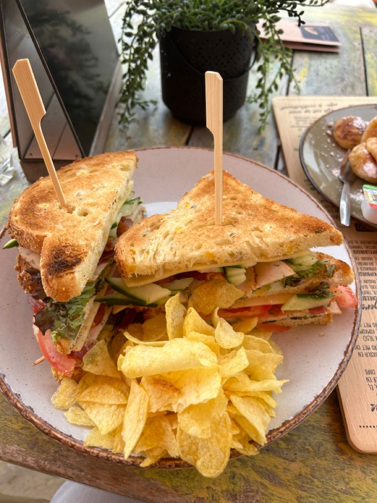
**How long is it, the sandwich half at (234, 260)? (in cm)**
15.1 cm

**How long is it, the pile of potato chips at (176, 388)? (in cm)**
12.8 cm

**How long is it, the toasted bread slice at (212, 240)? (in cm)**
13.7 cm

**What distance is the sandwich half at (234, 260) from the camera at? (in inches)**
14.5 in

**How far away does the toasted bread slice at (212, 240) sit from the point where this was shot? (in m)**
0.372 m

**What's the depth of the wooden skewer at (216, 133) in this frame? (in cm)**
33.6 cm

